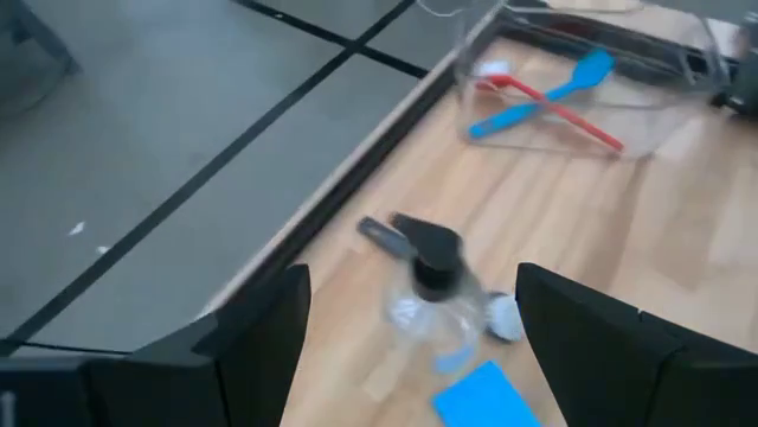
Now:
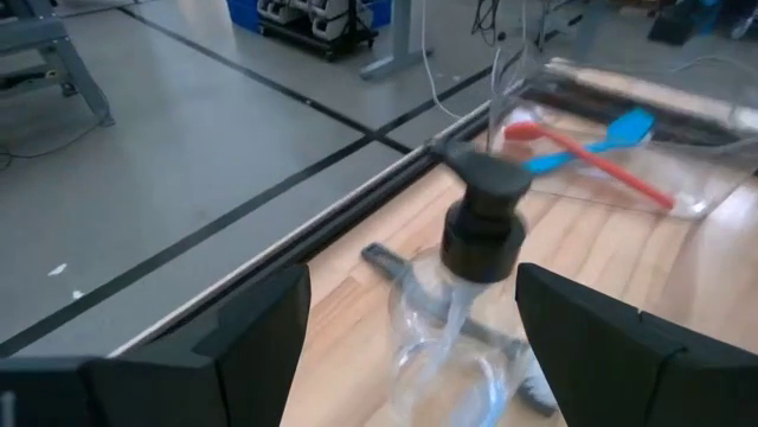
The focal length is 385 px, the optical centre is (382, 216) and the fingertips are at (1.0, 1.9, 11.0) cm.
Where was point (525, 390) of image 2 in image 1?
[489, 330]
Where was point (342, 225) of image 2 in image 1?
[334, 206]
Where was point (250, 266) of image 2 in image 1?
[258, 256]
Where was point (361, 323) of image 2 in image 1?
[365, 287]
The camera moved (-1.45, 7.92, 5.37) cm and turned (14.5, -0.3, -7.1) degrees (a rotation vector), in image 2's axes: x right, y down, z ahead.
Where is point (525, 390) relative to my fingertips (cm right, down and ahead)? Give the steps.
Match in image 1: (489, 330)
Lens distortion: small
With the camera's turn undone = (489, 330) rotated by (-14.5, 0.3, 7.1) degrees = (481, 462)
Disparity in y = 462 − 390 = 72 px
Pixels from centre = 462 − 216 = 246 px
Depth = (focal length × move down − pixels from centre × move ahead) ÷ disparity = (385 × 7.92 − 246 × 5.37) ÷ 72 = (3049.2 − 1321.02) ÷ 72 = 1728.18 ÷ 72 = 24.0 cm
Right of the camera = (x − centre x) × depth ÷ focal length = (525 − 382) × 24.0 ÷ 385 = 8.9 cm
Down from the camera = (y − centre y) × depth ÷ focal length = (390 − 216) × 24.0 ÷ 385 = 10.8 cm
Offset = (right, down, depth) − fingertips = (8.9, 10.8, 24.0) − (1.0, 1.9, 11.0) = (7.9, 8.9, 13.0) cm
Between the fingers? no
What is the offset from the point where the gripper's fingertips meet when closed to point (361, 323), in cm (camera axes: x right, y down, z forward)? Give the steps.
Match in image 1: (365, 287)
Lens distortion: small
With the camera's turn undone = (365, 287) rotated by (-14.5, 0.3, 7.1) degrees = (350, 392)
Disparity in y = 392 − 323 = 69 px
Pixels from centre = 392 − 216 = 176 px
Depth = (focal length × move down − pixels from centre × move ahead) ÷ disparity = (385 × 7.92 − 176 × 5.37) ÷ 69 = (3049.2 − 945.12) ÷ 69 = 2104.08 ÷ 69 = 30.5 cm
Right of the camera = (x − centre x) × depth ÷ focal length = (361 − 382) × 30.5 ÷ 385 = -1.7 cm
Down from the camera = (y − centre y) × depth ÷ focal length = (323 − 216) × 30.5 ÷ 385 = 8.5 cm
Offset = (right, down, depth) − fingertips = (-1.7, 8.5, 30.5) − (1.0, 1.9, 11.0) = (-2.7, 6.6, 19.5) cm
Between the fingers? no
